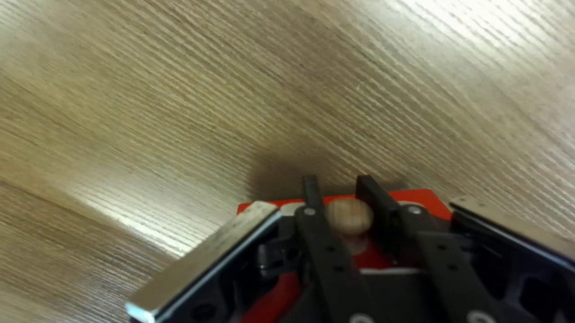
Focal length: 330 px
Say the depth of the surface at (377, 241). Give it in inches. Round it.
The depth is 6 in.
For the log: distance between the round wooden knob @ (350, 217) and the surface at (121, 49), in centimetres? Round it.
About 15 cm apart.
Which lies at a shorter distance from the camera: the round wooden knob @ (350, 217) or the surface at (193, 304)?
The surface at (193, 304) is the nearer one.
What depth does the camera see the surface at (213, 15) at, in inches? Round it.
The camera is 7 in from the surface at (213, 15).
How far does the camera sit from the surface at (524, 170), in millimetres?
205 mm from the camera.
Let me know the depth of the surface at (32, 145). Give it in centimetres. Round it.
20 cm or so.
